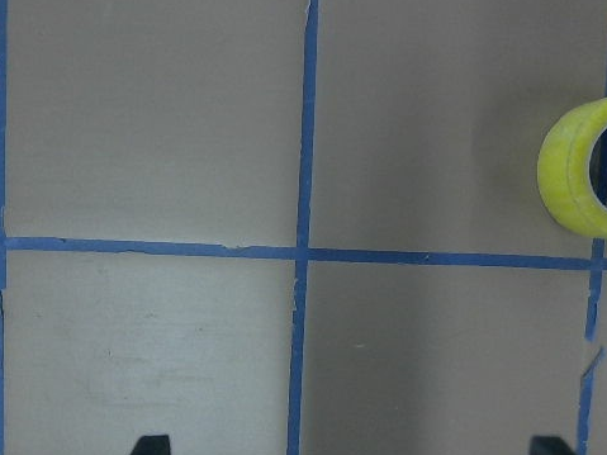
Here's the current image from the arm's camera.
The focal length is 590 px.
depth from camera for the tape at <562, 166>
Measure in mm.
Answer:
Somewhere near 435 millimetres.
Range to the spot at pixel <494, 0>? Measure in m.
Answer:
Depth: 0.468 metres.
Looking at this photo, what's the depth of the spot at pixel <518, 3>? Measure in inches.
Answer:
Approximately 18.5 inches.
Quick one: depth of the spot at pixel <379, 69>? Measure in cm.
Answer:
Approximately 46.8 centimetres.
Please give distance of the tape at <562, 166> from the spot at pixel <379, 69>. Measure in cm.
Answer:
Approximately 15.7 centimetres.
